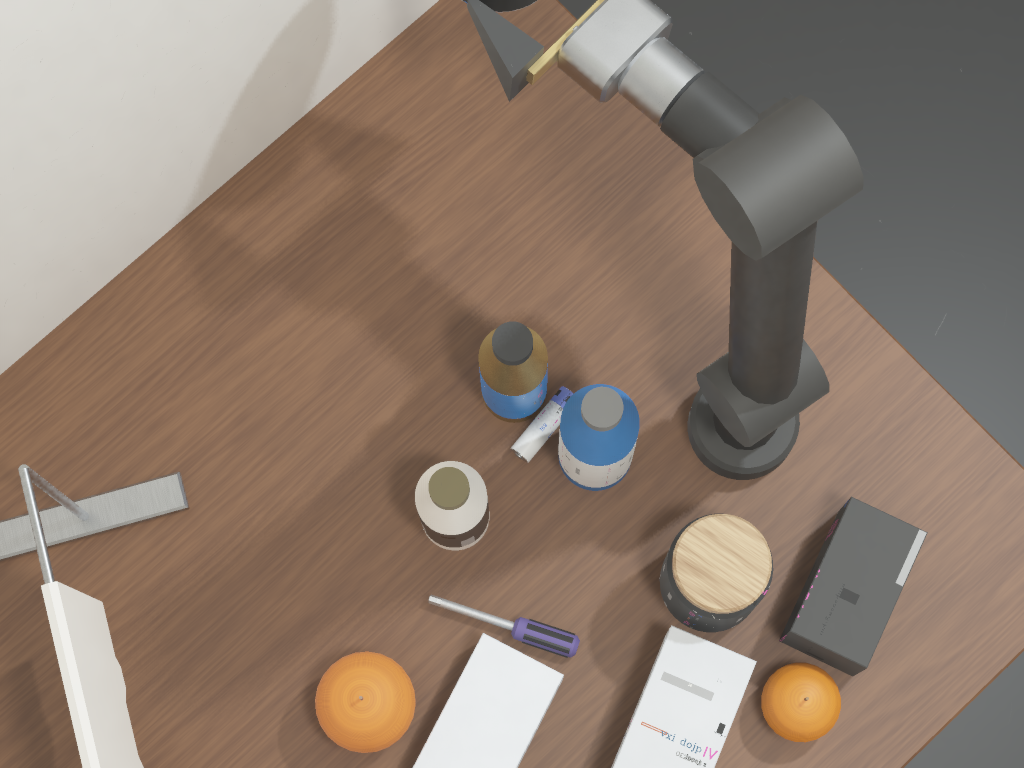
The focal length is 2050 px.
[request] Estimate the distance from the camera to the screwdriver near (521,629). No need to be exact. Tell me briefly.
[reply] I'd estimate 1.6 metres.
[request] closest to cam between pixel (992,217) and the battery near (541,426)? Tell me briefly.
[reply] The battery near (541,426) is nearer the lens.
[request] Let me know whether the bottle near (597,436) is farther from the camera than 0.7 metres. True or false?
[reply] true
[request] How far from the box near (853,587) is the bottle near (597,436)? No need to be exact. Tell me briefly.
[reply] Roughly 0.2 metres in a straight line.
